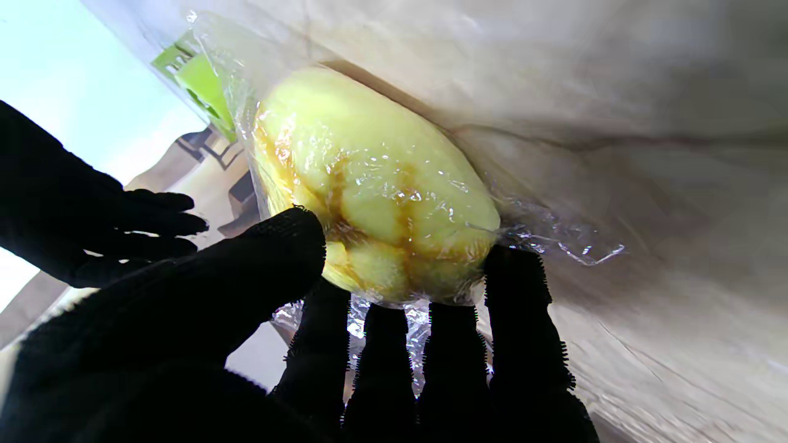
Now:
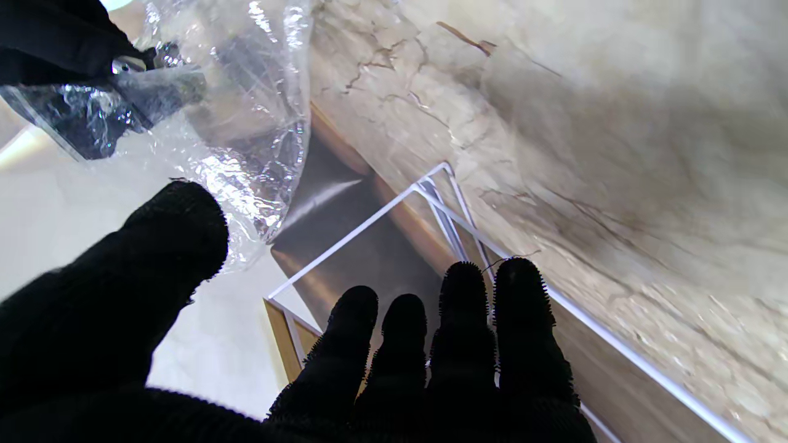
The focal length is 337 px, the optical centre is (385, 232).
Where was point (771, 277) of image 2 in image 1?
[656, 406]
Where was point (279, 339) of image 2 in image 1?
out of view
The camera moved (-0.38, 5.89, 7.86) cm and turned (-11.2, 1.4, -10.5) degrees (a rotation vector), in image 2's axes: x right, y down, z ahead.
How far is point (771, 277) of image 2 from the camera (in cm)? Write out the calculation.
Match in image 1: (656, 406)
Lens distortion: too large to triangulate
Depth ≈ 9.8 cm
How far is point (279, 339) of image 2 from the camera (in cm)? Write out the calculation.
Match in image 1: out of view, so can't triangulate
Depth ≈ 23.6 cm
